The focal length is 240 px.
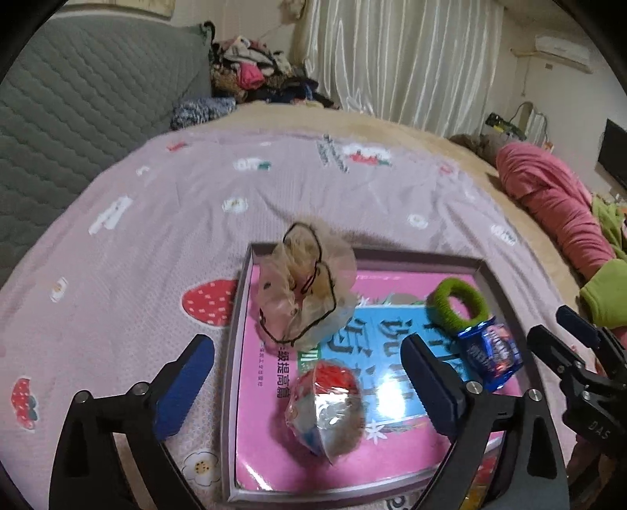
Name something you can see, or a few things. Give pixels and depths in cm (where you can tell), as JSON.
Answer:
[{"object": "rolled pink garment", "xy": [557, 204]}, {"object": "shallow grey-rimmed rectangular tray", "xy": [235, 334], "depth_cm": 17.4}, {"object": "quilted grey headboard", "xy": [78, 98]}, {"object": "white pleated curtain", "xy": [392, 59]}]

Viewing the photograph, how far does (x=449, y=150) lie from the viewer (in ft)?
3.02

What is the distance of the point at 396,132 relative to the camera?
0.93 meters

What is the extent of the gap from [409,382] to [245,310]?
157mm

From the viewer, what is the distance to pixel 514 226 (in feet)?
1.34

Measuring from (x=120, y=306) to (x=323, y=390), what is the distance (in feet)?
0.69

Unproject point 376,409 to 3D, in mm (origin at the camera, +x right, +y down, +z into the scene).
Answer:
(52, 110, 163)

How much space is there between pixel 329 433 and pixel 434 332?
6.22 inches

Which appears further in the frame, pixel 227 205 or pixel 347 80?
pixel 347 80

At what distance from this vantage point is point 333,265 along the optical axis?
0.20 meters

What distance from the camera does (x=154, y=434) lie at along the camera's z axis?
0.05 meters

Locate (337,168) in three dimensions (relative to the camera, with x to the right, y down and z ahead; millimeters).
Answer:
(55, -197, 447)

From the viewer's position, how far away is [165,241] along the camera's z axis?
0.26m

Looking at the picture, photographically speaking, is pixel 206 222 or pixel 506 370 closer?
pixel 506 370

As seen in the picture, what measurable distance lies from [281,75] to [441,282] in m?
1.67

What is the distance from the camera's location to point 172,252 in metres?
0.25

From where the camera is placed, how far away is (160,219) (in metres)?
0.28
